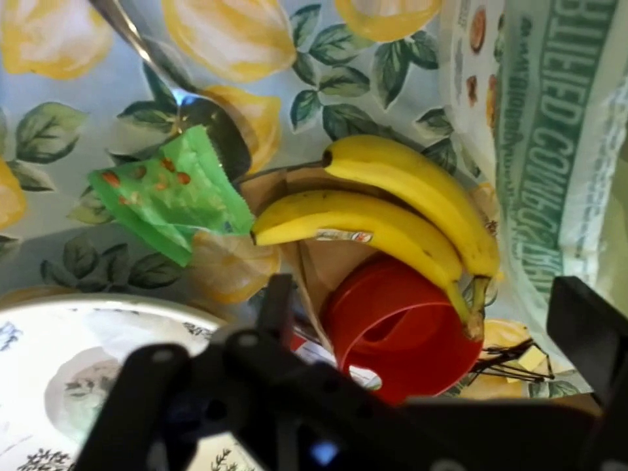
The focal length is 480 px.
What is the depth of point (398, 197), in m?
0.365
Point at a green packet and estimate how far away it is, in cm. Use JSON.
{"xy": [174, 195], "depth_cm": 32.8}
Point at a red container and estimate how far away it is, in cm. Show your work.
Position in the image: (403, 326)
Edges: (340, 284), (453, 384)
Size in the image = sqrt((453 - 340)^2 + (384 - 284)^2) = 151 px
Real size: about 13.5 cm
Depth = focal length * real size / size in the image = 480 * 13.5 / 151 = 42.9 cm
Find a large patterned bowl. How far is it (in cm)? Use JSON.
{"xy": [12, 386], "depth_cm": 41.0}
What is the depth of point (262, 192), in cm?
36.1
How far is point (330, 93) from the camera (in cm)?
33.3
